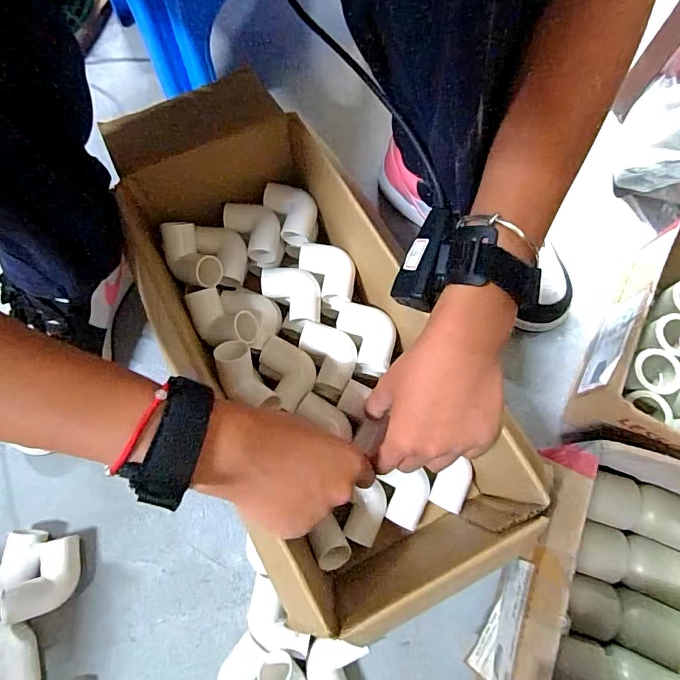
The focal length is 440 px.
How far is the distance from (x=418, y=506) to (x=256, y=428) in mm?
201

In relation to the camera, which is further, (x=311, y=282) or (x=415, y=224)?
(x=415, y=224)

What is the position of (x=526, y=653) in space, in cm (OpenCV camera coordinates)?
(12.3, 20.6, 28.9)

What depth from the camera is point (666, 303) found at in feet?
1.395

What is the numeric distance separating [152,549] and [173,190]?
1.082 feet

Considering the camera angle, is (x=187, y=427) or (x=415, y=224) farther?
(x=415, y=224)

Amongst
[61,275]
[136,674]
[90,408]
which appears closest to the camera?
[90,408]

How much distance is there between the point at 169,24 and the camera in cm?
45.1

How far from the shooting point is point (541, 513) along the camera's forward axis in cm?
29.2

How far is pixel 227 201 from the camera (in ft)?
1.420

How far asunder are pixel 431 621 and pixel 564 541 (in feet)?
0.514

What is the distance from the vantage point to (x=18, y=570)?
0.373 m

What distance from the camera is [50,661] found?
1.241 feet

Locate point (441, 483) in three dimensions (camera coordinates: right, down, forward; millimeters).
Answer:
(92, 130, 398)

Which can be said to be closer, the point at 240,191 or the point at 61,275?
the point at 61,275

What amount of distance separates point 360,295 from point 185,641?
0.352 metres

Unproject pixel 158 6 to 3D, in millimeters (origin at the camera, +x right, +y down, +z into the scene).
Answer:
(-181, -332, 436)

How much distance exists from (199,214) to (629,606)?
494mm

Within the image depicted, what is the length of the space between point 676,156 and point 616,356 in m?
0.225

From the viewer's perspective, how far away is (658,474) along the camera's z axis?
1.127 ft

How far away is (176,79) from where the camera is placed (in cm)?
50.5

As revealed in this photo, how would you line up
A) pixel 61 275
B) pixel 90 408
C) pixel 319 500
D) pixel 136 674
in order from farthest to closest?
pixel 136 674
pixel 61 275
pixel 319 500
pixel 90 408

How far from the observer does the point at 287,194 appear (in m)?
0.429
